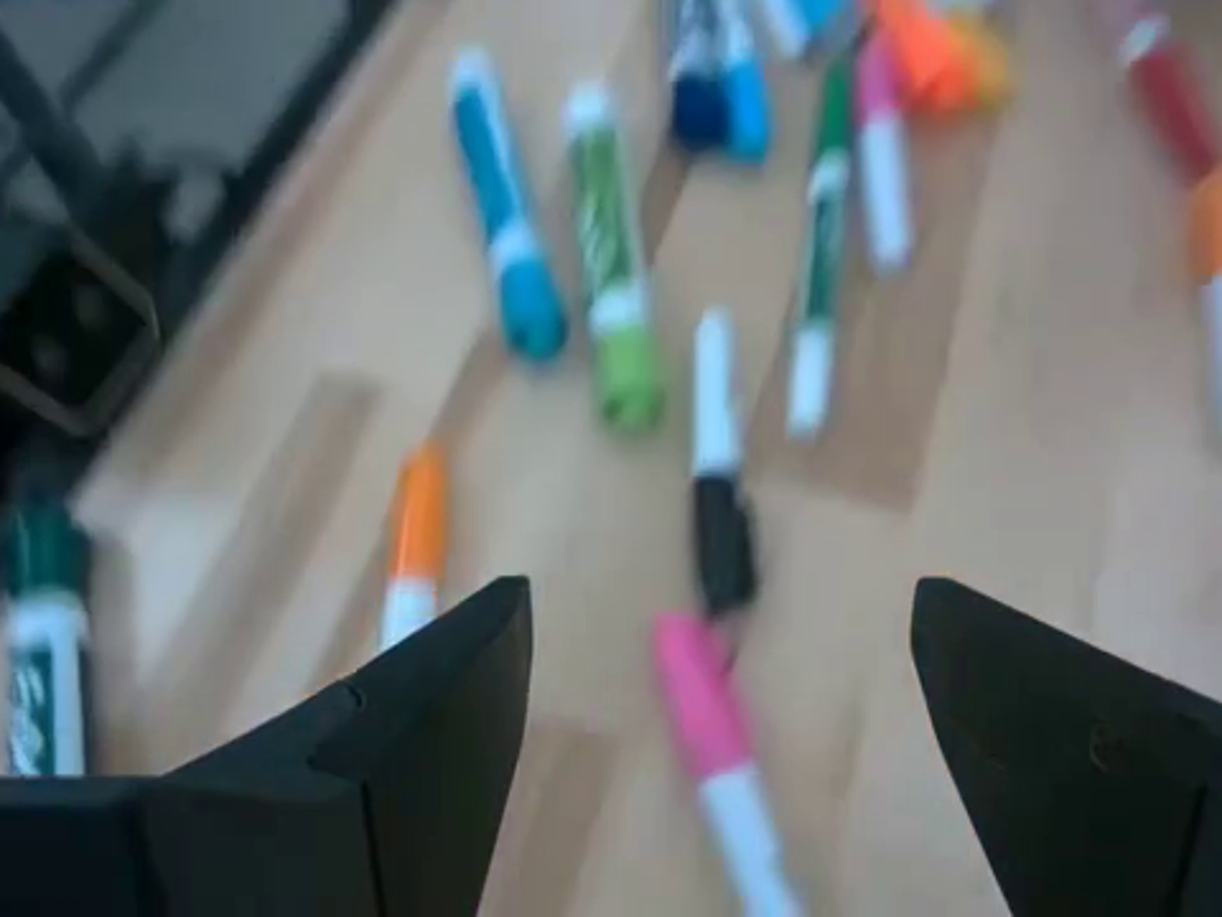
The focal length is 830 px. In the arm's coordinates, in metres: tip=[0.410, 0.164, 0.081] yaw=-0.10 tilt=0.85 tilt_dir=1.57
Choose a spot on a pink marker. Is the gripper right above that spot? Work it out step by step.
Pink marker: pixel (696, 661)
Going straight down, the gripper lands at: (733, 723)
Gap right in the image ≈ -0.008 m
Gap up in the image ≈ 0.014 m
Image right, in the arm's axes = (cos(yaw), sin(yaw)) = (cos(-0.10), sin(-0.10)) = (0.995, -0.100)
Image up, in the arm's axes = (-sin(yaw), cos(yaw)) = (0.100, 0.995)
Move = gap right * image right + gap up * image up = -0.008 * (0.995, -0.100) + 0.014 * (0.100, 0.995) = (-0.007, 0.015) m
Goal = tip + move = (0.410, 0.164) + (-0.007, 0.015) = (0.403, 0.179) m
Distance to move = sqrt((-0.007)^2 + 0.015^2) = 0.017 m
Lined up (within 0.02 m)? 0.017 < 0.02, so yes
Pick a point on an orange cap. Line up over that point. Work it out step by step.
Orange cap: pixel (423, 480)
Going straight down, the gripper lands at: (733, 723)
Gap right in the image ≈ -0.079 m
Gap up in the image ≈ 0.062 m
Image right, in the arm's axes = (cos(yaw), sin(yaw)) = (cos(-0.10), sin(-0.10)) = (0.995, -0.100)
Image up, in the arm's axes = (-sin(yaw), cos(yaw)) = (0.100, 0.995)
Move = gap right * image right + gap up * image up = -0.079 * (0.995, -0.100) + 0.062 * (0.100, 0.995) = (-0.072, 0.070) m
Goal = tip + move = (0.410, 0.164) + (-0.072, 0.070) = (0.338, 0.234) m
Distance to move = sqrt((-0.072)^2 + 0.070^2) = 0.100 m
Already lined up (within 0.02 m)? 0.100 >= 0.02, so no
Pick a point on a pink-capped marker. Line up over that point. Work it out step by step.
Pink-capped marker: pixel (882, 131)
Going straight down, the gripper lands at: (733, 723)
Gap right in the image ≈ 0.053 m
Gap up in the image ≈ 0.170 m
Image right, in the arm's axes = (cos(yaw), sin(yaw)) = (cos(-0.10), sin(-0.10)) = (0.995, -0.100)
Image up, in the arm's axes = (-sin(yaw), cos(yaw)) = (0.100, 0.995)
Move = gap right * image right + gap up * image up = 0.053 * (0.995, -0.100) + 0.170 * (0.100, 0.995) = (0.070, 0.164) m
Goal = tip + move = (0.410, 0.164) + (0.070, 0.164) = (0.480, 0.328) m
Distance to move = sqrt(0.070^2 + 0.164^2) = 0.178 m
Already lined up (within 0.02 m)? 0.178 >= 0.02, so no
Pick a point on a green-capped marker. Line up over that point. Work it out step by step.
Green-capped marker: pixel (604, 205)
Going straight down, the gripper lands at: (733, 723)
Gap right in the image ≈ -0.030 m
Gap up in the image ≈ 0.144 m
Image right, in the arm's axes = (cos(yaw), sin(yaw)) = (cos(-0.10), sin(-0.10)) = (0.995, -0.100)
Image up, in the arm's axes = (-sin(yaw), cos(yaw)) = (0.100, 0.995)
Move = gap right * image right + gap up * image up = -0.030 * (0.995, -0.100) + 0.144 * (0.100, 0.995) = (-0.015, 0.146) m
Goal = tip + move = (0.410, 0.164) + (-0.015, 0.146) = (0.395, 0.310) m
Distance to move = sqrt((-0.015)^2 + 0.146^2) = 0.147 m
Already lined up (within 0.02 m)? 0.147 >= 0.02, so no
